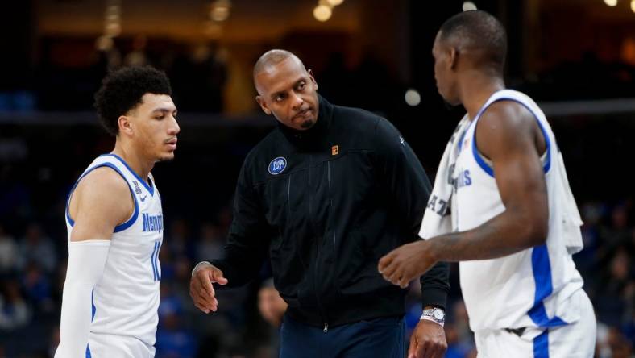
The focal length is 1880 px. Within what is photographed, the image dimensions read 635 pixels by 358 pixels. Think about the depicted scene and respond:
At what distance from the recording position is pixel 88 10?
45.9 meters

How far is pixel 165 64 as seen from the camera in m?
39.4

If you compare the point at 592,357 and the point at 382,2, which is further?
the point at 382,2

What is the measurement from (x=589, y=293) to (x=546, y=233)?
22.1m

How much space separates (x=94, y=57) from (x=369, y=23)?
21.1 ft

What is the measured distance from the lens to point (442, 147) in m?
33.9

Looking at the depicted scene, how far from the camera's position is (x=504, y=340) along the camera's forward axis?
6.99m

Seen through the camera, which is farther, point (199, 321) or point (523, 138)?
point (199, 321)

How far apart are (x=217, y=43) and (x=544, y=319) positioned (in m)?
44.9

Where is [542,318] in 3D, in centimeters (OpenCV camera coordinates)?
(82, 51, 684)

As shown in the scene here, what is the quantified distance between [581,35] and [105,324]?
115 feet

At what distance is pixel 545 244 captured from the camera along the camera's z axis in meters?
6.82

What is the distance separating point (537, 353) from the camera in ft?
22.4

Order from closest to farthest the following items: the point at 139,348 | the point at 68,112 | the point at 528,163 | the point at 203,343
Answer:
the point at 528,163 → the point at 139,348 → the point at 203,343 → the point at 68,112

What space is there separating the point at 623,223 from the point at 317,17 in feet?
60.1

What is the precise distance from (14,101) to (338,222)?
28.2 m

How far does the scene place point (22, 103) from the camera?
119ft

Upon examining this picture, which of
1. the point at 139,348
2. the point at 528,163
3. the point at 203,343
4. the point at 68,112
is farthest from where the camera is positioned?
the point at 68,112

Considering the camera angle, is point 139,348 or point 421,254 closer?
point 421,254

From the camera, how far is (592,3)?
40.6 m

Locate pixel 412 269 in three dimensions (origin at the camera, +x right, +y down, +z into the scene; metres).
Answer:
(0.33, 0.32, 6.59)

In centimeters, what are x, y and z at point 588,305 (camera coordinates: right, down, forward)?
(101, 47, 704)

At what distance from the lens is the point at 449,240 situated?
258 inches
